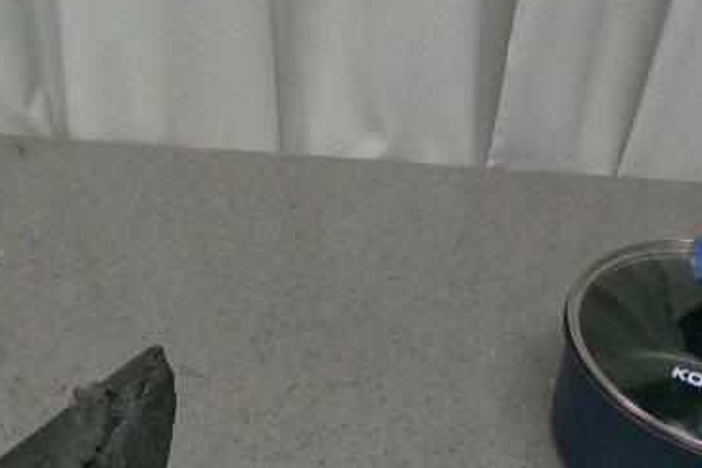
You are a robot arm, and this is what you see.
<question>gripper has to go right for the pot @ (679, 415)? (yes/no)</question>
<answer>yes</answer>
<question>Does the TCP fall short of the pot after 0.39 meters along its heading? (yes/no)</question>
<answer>no</answer>
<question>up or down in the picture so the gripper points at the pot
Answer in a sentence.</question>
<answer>Seen from the hand camera, aiming at the pot calls for a shift down.</answer>
